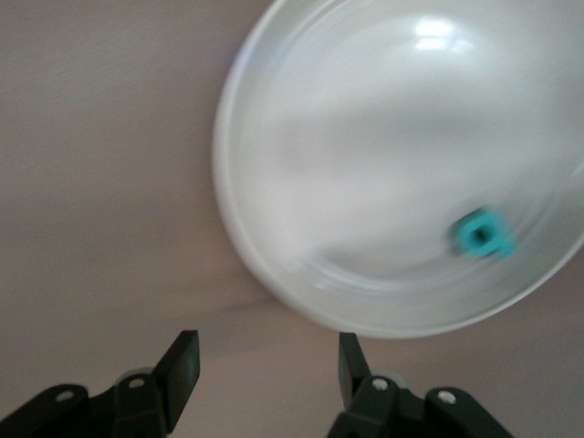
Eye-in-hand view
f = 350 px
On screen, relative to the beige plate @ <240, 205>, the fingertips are lower.
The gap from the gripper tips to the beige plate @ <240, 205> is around 2.8 in.
